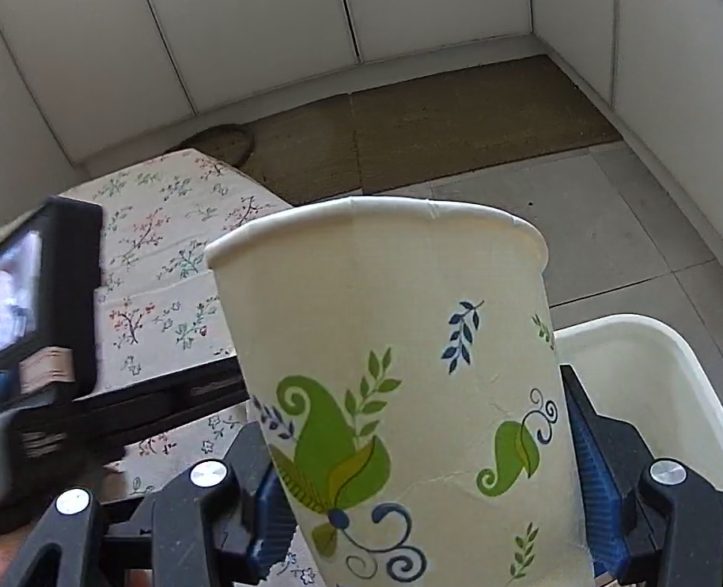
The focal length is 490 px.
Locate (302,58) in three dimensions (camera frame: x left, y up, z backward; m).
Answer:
(0.144, 0.509, -0.977)

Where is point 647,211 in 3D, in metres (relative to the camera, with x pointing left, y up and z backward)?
(-0.436, 0.123, -0.648)

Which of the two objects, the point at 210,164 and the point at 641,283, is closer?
the point at 210,164

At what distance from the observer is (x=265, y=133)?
1.066 m

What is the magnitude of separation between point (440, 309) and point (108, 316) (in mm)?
413

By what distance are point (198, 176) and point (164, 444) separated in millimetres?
314

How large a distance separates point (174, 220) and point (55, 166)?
863 mm

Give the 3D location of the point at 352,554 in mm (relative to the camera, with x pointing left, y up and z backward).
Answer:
(3, -41, -70)

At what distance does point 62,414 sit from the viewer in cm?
13.0

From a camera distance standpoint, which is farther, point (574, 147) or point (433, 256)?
point (574, 147)

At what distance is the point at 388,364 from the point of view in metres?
0.071

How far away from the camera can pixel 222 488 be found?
0.259ft

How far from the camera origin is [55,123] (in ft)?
3.326

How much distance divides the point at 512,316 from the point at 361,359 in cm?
3.0

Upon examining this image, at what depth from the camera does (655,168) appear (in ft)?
2.165

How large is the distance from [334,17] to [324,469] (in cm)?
103.3

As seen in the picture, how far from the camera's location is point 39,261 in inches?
5.85

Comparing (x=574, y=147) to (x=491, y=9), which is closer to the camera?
(x=574, y=147)

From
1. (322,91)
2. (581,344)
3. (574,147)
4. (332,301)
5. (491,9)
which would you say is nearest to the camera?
(332,301)

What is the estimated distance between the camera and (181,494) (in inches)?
3.03

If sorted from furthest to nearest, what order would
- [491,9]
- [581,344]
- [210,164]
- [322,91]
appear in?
1. [322,91]
2. [491,9]
3. [210,164]
4. [581,344]

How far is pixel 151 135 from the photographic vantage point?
3.611 feet
